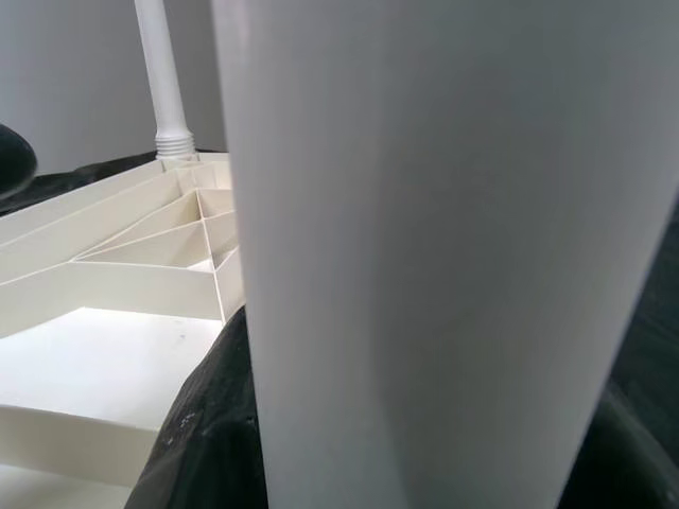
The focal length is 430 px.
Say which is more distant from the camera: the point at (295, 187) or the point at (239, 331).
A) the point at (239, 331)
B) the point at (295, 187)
A)

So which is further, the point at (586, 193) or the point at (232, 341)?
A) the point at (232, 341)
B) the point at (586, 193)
A)

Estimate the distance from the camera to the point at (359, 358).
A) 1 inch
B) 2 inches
B)

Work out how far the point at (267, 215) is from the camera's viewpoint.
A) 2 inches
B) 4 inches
A)

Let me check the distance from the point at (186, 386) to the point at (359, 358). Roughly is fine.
1 inch

